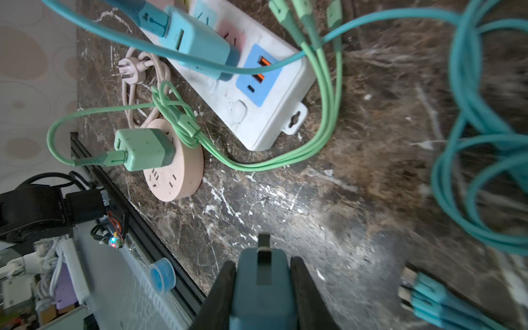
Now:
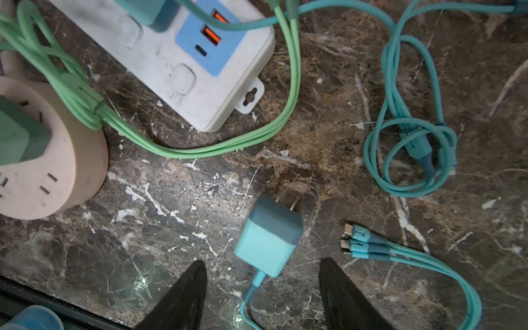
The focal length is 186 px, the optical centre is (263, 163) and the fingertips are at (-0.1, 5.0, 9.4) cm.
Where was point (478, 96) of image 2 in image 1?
out of view
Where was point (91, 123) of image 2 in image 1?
[190, 144]
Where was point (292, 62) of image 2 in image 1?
[320, 87]
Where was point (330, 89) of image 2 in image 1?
[381, 104]
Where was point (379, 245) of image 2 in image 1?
[465, 317]
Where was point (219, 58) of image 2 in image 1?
[262, 92]
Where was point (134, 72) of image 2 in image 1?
[213, 109]
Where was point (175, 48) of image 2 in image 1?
[235, 90]
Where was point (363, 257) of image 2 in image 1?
[433, 323]
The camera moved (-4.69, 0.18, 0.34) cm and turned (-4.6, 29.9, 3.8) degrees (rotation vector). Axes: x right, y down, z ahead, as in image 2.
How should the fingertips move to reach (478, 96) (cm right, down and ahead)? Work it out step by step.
In image 1: out of view, so can't triangulate
Estimated depth: about 13.9 cm
Right of the camera: about 16.1 cm
Down from the camera: about -4.7 cm
From the fingertips = (right, down, depth) - fingertips = (16.1, -4.7, 13.9) - (-0.1, 5.0, 9.4) = (16.2, -9.7, 4.5) cm
Would the fingertips close on that exact spot? no
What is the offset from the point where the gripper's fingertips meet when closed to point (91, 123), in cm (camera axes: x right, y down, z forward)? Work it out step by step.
In image 1: (190, 144)
Lens distortion: small
Corrected for the turn = (190, 144) rotated by (4.6, -29.9, -3.8) degrees = (25, 127)
Disparity in x = 25 - 91 = -66 px
Pixels from centre = 25 - 263 = -238 px
Depth = (focal length * move right - pixels from centre * move ahead) / disparity = (186 * (-4.69) - (-238) * 0.34) / (-66) = (-872.34 - (-80.92)) / (-66) = -791.42 / (-66) = 12.0 cm
Right of the camera: about -11.2 cm
Down from the camera: about -2.4 cm
From the fingertips = (right, down, depth) - fingertips = (-11.2, -2.4, 12.0) - (-0.1, 5.0, 9.4) = (-11.1, -7.4, 2.6) cm
Would the fingertips close on that exact spot? no
